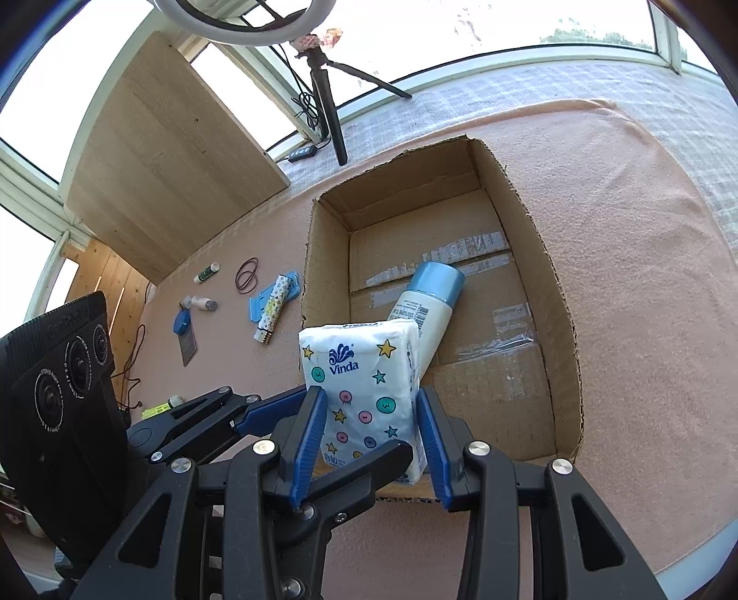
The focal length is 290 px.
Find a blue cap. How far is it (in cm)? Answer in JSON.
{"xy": [437, 282], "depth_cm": 20.1}
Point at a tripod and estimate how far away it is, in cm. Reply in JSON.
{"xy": [328, 106], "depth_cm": 32.4}
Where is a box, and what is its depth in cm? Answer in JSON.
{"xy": [554, 286], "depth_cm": 13.3}
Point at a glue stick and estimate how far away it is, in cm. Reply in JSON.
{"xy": [206, 273], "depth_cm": 45.2}
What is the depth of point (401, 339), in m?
0.11
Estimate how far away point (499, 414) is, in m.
0.17
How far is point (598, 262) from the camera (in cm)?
17.2
